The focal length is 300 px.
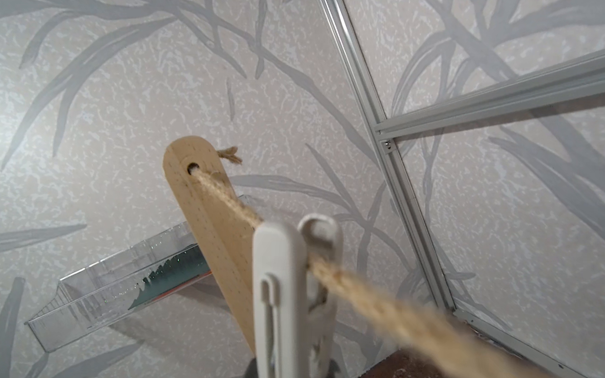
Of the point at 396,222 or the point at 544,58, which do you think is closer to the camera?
the point at 544,58

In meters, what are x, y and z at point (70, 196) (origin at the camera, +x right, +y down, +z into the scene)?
(-0.403, 0.012, 0.514)

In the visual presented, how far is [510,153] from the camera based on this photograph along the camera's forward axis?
0.41 metres

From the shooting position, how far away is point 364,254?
660 millimetres

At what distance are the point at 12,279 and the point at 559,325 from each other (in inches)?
34.35

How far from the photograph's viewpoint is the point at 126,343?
1.792 ft

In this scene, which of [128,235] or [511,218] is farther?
[128,235]

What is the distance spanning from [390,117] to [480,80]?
0.21 meters

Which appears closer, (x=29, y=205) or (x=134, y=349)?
(x=29, y=205)

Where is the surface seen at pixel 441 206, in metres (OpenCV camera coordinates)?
(0.261, 0.032, 0.587)

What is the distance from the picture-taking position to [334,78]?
2.061 ft

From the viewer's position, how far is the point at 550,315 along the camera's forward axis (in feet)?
1.52

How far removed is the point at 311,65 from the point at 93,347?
2.106 feet

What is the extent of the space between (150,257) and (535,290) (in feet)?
2.07

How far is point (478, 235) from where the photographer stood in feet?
1.73

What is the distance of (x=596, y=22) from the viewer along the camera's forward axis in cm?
28.5

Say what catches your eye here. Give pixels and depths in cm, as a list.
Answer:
- white peg (285, 308): 6.8 cm

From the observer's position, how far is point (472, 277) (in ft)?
1.94
